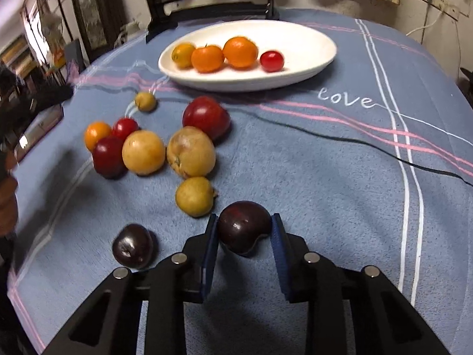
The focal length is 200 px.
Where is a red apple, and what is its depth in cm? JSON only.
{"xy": [204, 113], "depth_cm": 15.4}
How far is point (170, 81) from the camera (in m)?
0.26
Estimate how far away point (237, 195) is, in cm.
14.4
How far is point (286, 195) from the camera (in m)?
0.14
